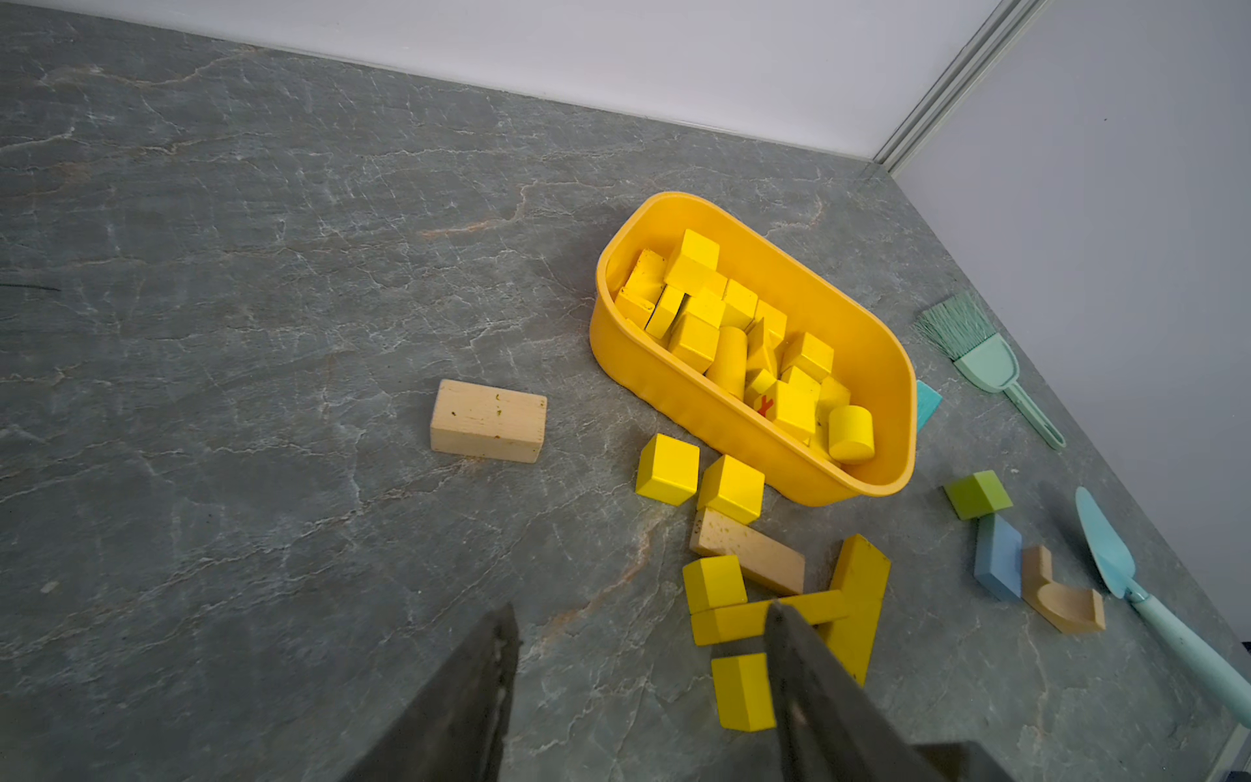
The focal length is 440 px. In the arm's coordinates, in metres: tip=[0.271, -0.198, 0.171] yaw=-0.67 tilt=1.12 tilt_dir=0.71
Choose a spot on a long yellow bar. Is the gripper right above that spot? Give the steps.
Long yellow bar: pixel (745, 618)
Going straight down, the gripper lands at: (516, 679)
Error right in the image ≈ 0.114 m
Error up in the image ≈ 0.027 m
Image right, in the arm's axes = (cos(yaw), sin(yaw)) = (cos(-0.67), sin(-0.67)) = (0.784, -0.621)
Image up, in the arm's axes = (-sin(yaw), cos(yaw)) = (0.621, 0.784)
Move = error right · image right + error up · image up = 0.114 · (0.784, -0.621) + 0.027 · (0.621, 0.784) = (0.106, -0.050) m
Target = tip + move = (0.271, -0.198) + (0.106, -0.050) = (0.377, -0.248) m
Length of the move = √(0.106² + (-0.050)²) = 0.117 m
Lined up (within 0.02 m)? 0.117 ≥ 0.02, so no
